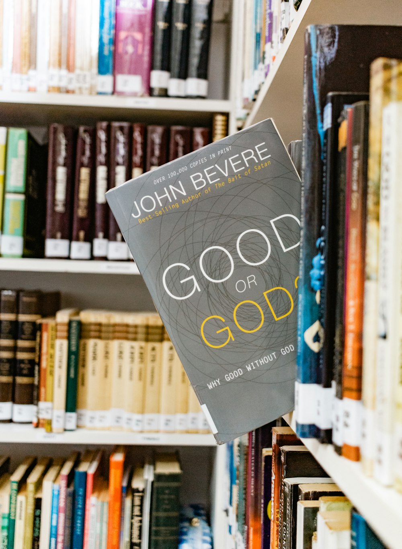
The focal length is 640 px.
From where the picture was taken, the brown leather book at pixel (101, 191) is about 1.148 metres away.
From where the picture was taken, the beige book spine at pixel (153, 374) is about 1.147 metres away.
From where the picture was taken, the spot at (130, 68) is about 1.152 metres away.
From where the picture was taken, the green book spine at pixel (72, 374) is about 1.135 metres away.
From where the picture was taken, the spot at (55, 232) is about 1.149 metres away.
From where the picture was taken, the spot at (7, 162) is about 1.138 metres away.
